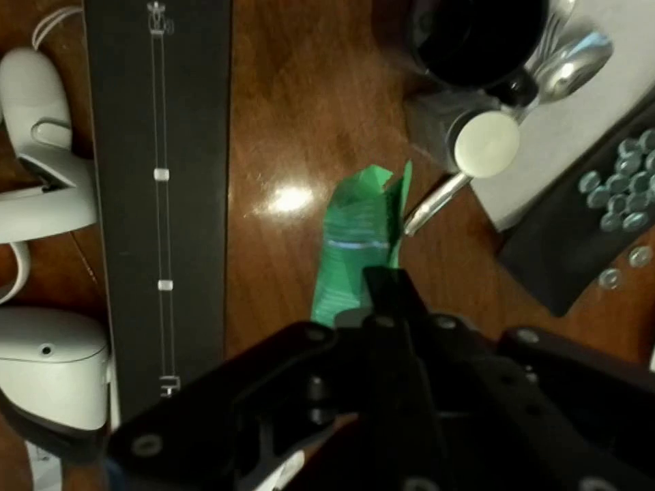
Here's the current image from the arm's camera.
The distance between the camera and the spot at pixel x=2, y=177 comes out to 375mm.
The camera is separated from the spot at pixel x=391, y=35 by 374mm.
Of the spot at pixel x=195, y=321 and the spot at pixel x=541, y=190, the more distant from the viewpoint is the spot at pixel x=541, y=190.
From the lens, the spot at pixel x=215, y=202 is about 345mm away.
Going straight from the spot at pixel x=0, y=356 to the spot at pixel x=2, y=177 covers 138mm.
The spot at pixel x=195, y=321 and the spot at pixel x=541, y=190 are 312mm apart.
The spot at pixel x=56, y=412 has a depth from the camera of 368mm.
